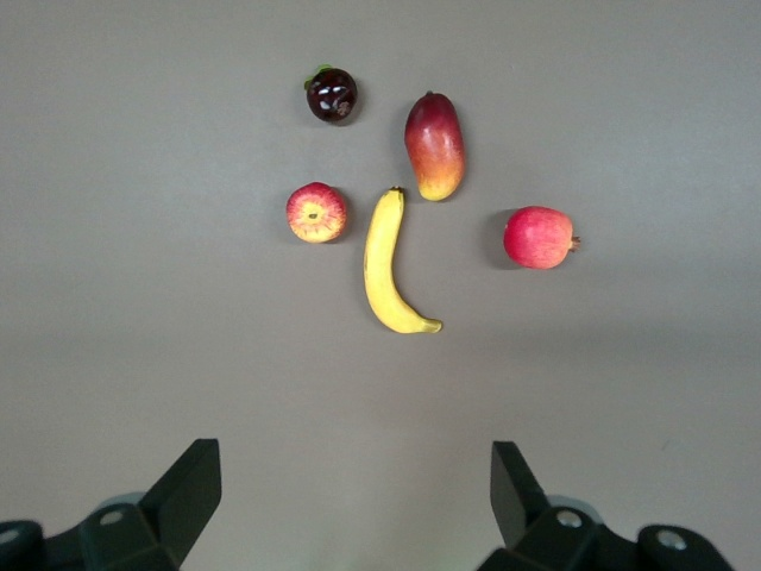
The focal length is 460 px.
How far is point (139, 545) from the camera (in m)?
0.090
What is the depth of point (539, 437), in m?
0.632
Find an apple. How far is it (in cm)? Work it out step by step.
Pixel: (315, 208)
Edge pixels: (316, 182), (316, 242)
Apparent size = 242 − 182 = 60 px
Physical size ≈ 7.0 cm
Distance = focal length × physical size / apparent size = 460 × 7.0 / 60 = 53.7 cm
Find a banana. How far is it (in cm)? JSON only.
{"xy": [392, 309], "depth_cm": 58.5}
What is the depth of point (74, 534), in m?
0.106
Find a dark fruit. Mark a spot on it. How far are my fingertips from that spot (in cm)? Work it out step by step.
Where the fingertips would meet: pixel (355, 464), depth ≈ 16.4 cm
Dark fruit: pixel (331, 89), depth ≈ 53.3 cm
Ahead = object depth − fingertip depth = 53.3 − 16.4 = 36.9 cm
Right of the fingertips ≈ -5.1 cm
Down from the fingertips ≈ -29.5 cm
Straight-line distance = √(ahead² + right² + down²) = √(36.9² + (-5.1)² + (-29.5)²) = 47.5 cm
